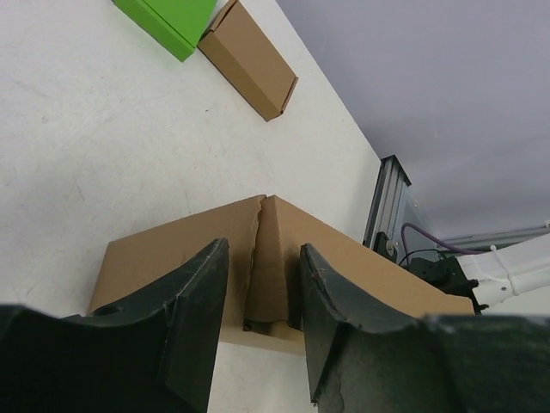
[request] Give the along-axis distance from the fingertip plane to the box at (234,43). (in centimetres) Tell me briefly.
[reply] 32.0cm or so.
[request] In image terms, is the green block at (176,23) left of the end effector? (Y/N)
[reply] Y
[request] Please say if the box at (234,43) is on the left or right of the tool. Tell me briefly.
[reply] Should be left.
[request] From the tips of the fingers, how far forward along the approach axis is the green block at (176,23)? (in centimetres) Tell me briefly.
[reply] 27.9cm.
